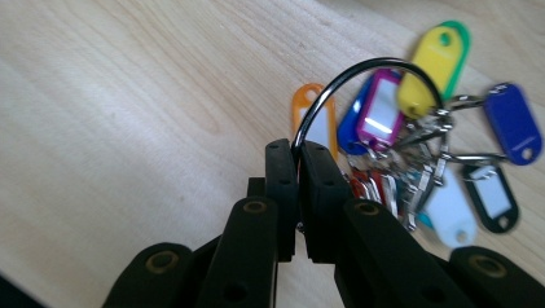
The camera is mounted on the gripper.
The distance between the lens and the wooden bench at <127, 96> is 5.7 inches.
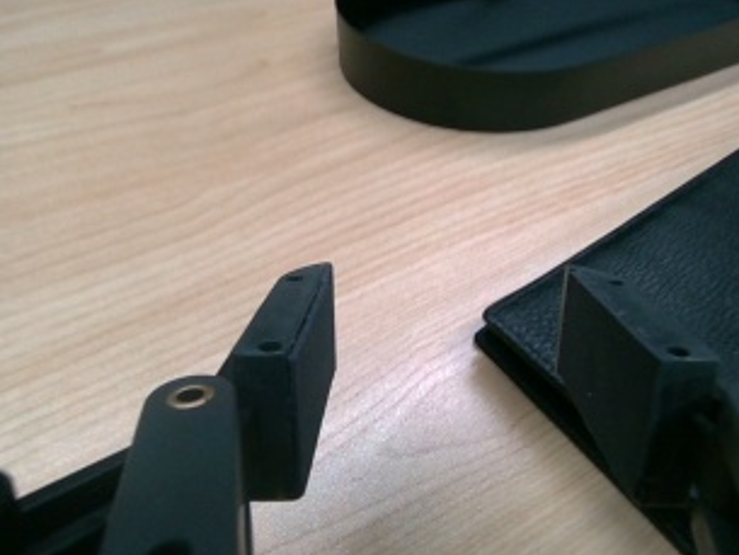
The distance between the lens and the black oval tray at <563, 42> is 11.8 inches.
